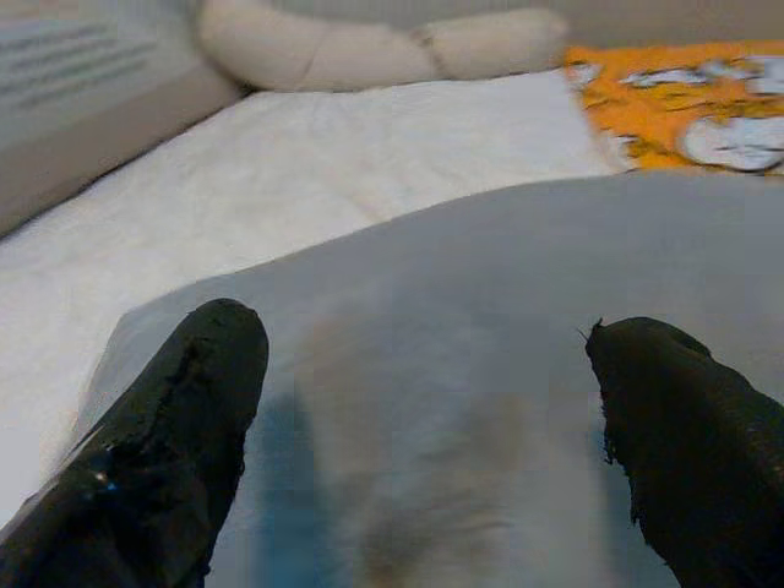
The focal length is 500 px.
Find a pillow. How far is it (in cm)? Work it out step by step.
Position in the image: (276, 49)
Edge pixels: (202, 43), (560, 55)
Size in pixels = sqrt((560 - 202)^2 + (55 - 43)^2) = 358 px
Real size ≈ 70.2 cm
Depth = focal length * real size / size in pixels = 500 * 70.2 / 358 = 98.0 cm
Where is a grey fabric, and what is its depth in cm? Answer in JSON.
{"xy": [429, 355], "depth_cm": 12.9}
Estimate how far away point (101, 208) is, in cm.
64.6
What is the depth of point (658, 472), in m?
0.079
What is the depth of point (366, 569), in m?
0.100
